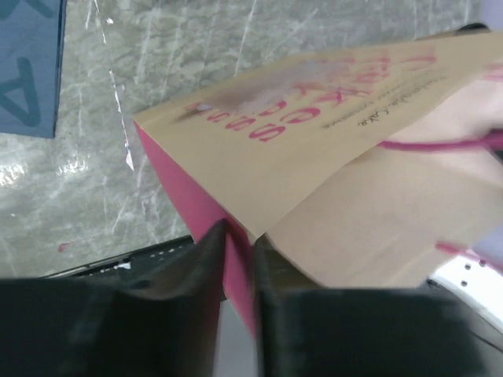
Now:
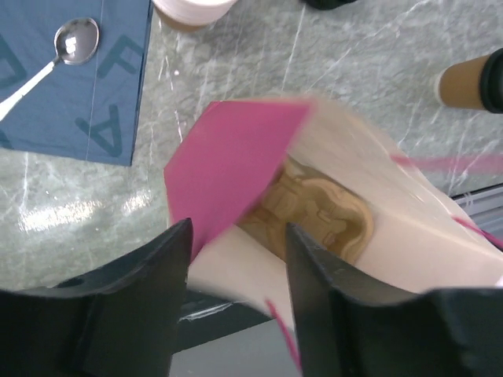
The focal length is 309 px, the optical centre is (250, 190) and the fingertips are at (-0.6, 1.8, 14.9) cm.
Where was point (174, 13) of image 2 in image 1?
out of view
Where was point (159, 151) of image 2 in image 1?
[91, 121]
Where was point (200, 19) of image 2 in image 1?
out of view
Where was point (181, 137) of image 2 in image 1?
[119, 104]
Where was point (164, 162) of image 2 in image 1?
[99, 134]
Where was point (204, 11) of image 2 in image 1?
out of view
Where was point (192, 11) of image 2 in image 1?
out of view
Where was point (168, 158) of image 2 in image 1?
[104, 128]
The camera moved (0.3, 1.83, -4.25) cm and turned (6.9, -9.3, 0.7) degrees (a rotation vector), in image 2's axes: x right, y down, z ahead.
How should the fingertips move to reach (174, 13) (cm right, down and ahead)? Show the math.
Match in image 1: out of view, so can't triangulate
Depth ≈ 26.5 cm
Right of the camera ≈ -6.6 cm
Down from the camera ≈ -15.4 cm
Offset = (right, down, depth) − fingertips = (-6.6, -15.4, 26.5) − (-0.6, 1.8, 14.9) = (-6.0, -17.2, 11.6) cm
Between the fingers? no
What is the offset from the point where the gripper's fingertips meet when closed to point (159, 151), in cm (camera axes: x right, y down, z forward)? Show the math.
Match in image 1: (91, 121)
Lens distortion: small, but there's too little parallax to triangulate reliably
Depth ≈ 38.7 cm
Right of the camera = (x − centre x) × depth ÷ focal length = (159 − 250) × 38.7 ÷ 309 = -11.4 cm
Down from the camera = (y − centre y) × depth ÷ focal length = (151 − 190) × 38.7 ÷ 309 = -4.9 cm
Offset = (right, down, depth) − fingertips = (-11.4, -4.9, 38.7) − (-0.6, 1.8, 14.9) = (-10.8, -6.7, 23.8) cm
Between the fingers? no
